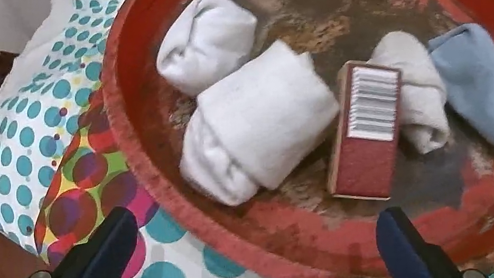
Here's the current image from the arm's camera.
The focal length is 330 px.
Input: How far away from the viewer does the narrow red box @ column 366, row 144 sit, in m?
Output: ~0.137 metres
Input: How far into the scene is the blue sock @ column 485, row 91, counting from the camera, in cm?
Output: ~16.3 centimetres
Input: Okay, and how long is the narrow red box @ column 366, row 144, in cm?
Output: ~6.0 centimetres
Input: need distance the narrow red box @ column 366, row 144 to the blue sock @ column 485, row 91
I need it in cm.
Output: ~9.9 centimetres
